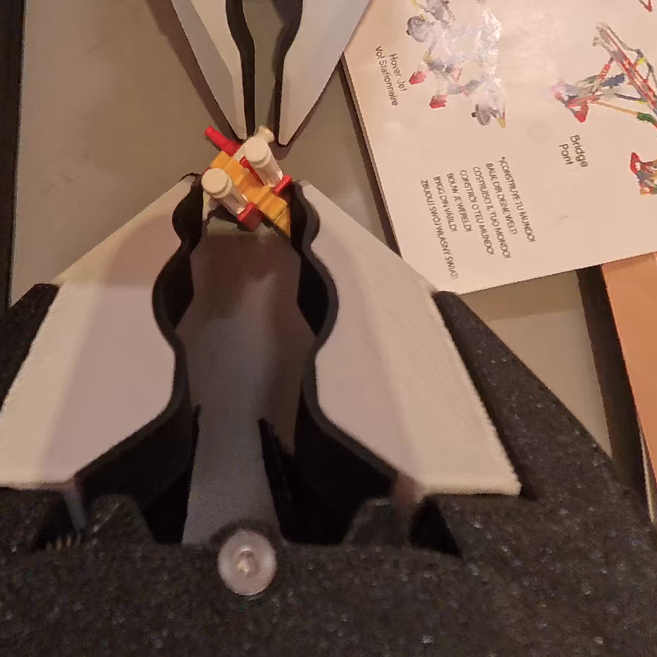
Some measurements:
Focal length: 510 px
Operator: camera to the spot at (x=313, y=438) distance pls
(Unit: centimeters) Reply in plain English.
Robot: The estimated depth of the spot at (x=313, y=438) from the camera is 8.0 centimeters.
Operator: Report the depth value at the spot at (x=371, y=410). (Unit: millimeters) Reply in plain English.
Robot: Along the camera's viewing axis, the spot at (x=371, y=410) is 77 millimeters out.
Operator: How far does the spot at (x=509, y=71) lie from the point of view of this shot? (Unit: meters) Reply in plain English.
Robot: The spot at (x=509, y=71) sits 0.153 meters from the camera.
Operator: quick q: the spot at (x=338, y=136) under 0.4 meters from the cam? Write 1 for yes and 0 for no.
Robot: 1
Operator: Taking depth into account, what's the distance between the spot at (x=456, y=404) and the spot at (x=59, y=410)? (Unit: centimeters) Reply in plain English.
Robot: The spot at (x=59, y=410) lies at a distance from the spot at (x=456, y=404) of about 5.6 centimeters.
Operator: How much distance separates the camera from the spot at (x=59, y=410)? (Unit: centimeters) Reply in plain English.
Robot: The distance from the camera to the spot at (x=59, y=410) is 6.9 centimeters.
